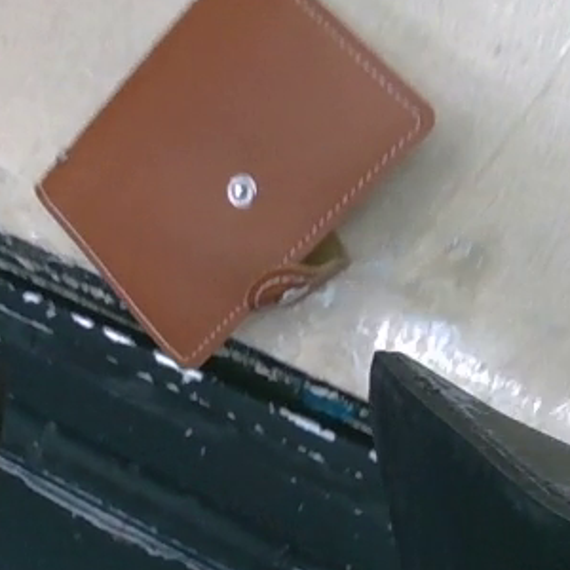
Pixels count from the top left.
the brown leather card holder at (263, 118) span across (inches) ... 4.0
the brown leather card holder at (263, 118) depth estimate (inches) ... 9.0
